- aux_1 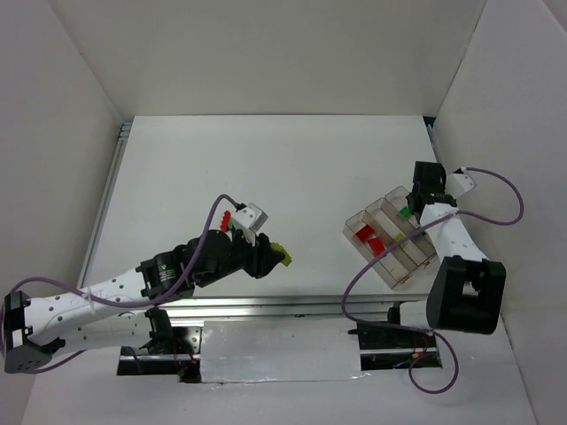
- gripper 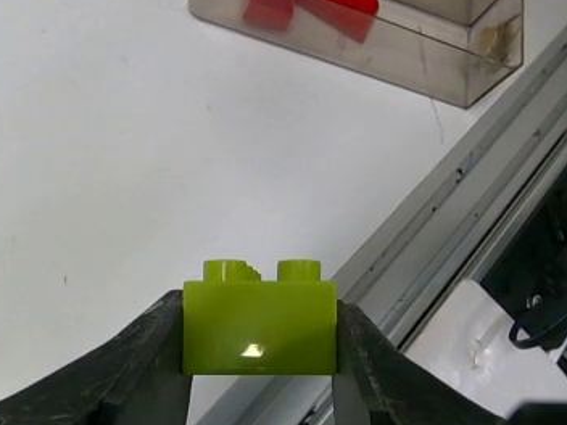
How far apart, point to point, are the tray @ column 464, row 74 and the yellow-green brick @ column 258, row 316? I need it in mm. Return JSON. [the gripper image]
{"result_mm": 378}
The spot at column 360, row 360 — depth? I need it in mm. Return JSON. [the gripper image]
{"result_mm": 102}
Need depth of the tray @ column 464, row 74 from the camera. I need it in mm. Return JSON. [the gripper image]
{"result_mm": 460}
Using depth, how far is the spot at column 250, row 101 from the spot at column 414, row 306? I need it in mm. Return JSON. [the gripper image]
{"result_mm": 180}
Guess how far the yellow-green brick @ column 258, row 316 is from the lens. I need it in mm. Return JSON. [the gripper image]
{"result_mm": 128}
